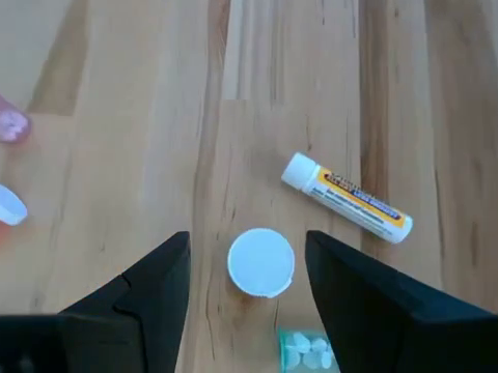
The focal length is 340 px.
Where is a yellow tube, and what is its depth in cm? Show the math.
Position in the image: (351, 197)
Edge pixels: (287, 164), (408, 234)
Size in the image = √((408 - 287)² + (234 - 164)²) = 140 px
Actual size ≈ 7.3 cm
Depth = focal length · actual size / size in the image = 340 · 7.3 / 140 = 17.7 cm
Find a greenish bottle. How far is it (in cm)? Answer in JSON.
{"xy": [307, 350], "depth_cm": 17.4}
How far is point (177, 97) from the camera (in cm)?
21.1
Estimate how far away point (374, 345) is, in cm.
6.9
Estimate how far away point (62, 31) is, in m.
0.226
